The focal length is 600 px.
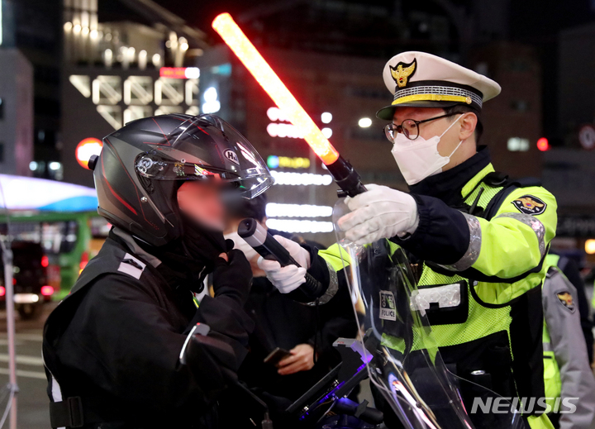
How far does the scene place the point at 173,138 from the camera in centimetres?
201

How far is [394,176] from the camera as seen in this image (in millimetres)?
33469

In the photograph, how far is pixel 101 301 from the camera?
167cm

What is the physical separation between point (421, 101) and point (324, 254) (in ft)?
2.51

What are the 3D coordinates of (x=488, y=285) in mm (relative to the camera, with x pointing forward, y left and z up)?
(2053, -659, -245)

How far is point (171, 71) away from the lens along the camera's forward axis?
27.9 ft

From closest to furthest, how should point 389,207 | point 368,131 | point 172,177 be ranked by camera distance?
point 389,207, point 172,177, point 368,131

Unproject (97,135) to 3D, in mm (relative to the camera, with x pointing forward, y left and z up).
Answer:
(33094, 11124, 4358)

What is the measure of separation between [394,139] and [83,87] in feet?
118

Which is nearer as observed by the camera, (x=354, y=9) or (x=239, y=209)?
(x=239, y=209)

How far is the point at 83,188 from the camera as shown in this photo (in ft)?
53.8

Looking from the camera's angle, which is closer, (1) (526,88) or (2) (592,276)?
(2) (592,276)

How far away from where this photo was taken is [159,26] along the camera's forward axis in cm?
2034

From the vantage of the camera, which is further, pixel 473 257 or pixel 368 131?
pixel 368 131

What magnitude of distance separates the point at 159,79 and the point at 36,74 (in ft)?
83.7

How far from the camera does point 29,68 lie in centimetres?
3269

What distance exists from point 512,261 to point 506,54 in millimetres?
41064

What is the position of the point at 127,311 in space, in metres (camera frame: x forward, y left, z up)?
(1.62, 0.46, -0.26)

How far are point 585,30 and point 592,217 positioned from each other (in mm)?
11730

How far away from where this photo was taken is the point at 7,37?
29500 mm

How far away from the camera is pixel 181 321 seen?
1.92 meters

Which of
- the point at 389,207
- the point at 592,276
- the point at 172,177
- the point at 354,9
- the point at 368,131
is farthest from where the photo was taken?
the point at 354,9

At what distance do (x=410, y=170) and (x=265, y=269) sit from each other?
2.28 feet
